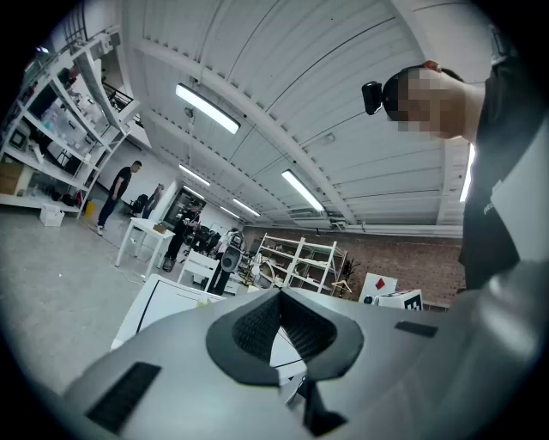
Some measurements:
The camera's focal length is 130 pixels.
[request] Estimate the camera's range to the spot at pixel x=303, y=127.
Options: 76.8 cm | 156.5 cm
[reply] 156.5 cm
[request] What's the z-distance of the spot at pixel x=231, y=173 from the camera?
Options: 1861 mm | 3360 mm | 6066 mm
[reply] 3360 mm
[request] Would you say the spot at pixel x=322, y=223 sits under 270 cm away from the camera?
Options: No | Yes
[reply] No
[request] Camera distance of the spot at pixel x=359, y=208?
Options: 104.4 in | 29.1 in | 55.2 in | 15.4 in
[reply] 104.4 in
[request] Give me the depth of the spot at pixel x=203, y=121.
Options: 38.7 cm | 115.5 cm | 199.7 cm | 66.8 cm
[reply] 199.7 cm
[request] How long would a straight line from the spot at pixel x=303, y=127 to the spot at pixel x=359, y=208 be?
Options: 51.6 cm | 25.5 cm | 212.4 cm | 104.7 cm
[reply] 212.4 cm
